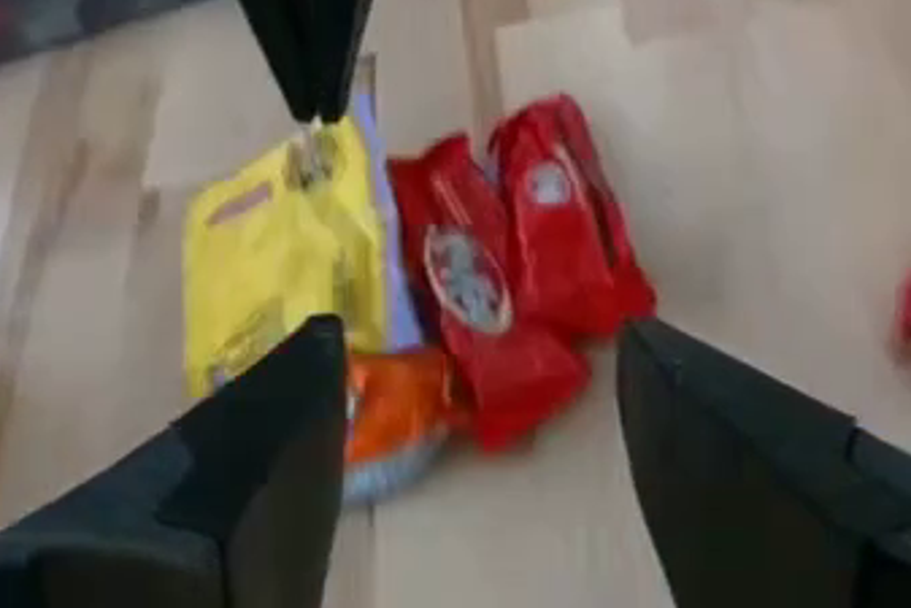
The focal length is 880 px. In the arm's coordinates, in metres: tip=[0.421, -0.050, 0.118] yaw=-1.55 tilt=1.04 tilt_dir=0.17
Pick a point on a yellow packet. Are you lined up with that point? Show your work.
Yellow packet: pixel (285, 233)
Spot straight below the gripper: (581, 600)
Error right in the image ~ -0.072 m
Error up in the image ~ 0.101 m
Image right, in the arm's axes = (cos(yaw), sin(yaw)) = (cos(-1.55), sin(-1.55)) = (0.021, -1.000)
Image up, in the arm's axes = (-sin(yaw), cos(yaw)) = (1.000, 0.021)
Move = error right * image right + error up * image up = -0.072 * (0.021, -1.000) + 0.101 * (1.000, 0.021) = (0.099, 0.074) m
Goal = tip + move = (0.421, -0.050) + (0.099, 0.074) = (0.520, 0.024) m
Length of the move = sqrt(0.099**2 + 0.074**2) = 0.124 m
Lined up (within 0.02 m)? 0.124 >= 0.02, so no
